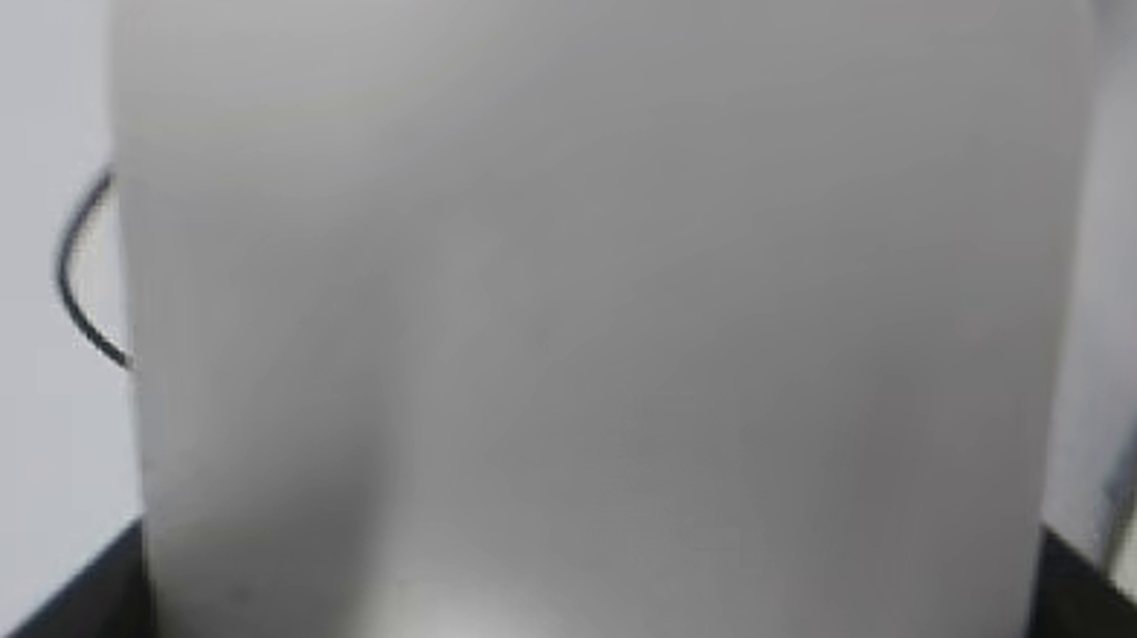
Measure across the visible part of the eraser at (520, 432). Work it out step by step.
Physical size ≈ 6.2 cm
Endpoints: (137, 432), (1048, 432)
Size in the image = 1048 − 137 = 911 px
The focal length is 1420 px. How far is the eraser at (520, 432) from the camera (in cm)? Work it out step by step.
Distance from the camera = focal length × physical size ÷ size in the image = 1420 × 6.2 ÷ 911 = 9.7 cm
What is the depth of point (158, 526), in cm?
10.0
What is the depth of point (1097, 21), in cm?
19.3
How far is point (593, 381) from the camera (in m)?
0.094
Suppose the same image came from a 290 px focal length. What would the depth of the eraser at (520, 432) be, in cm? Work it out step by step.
Distance from the camera = focal length × physical size ÷ size in the image = 290 × 6.2 ÷ 911 = 2.0 cm
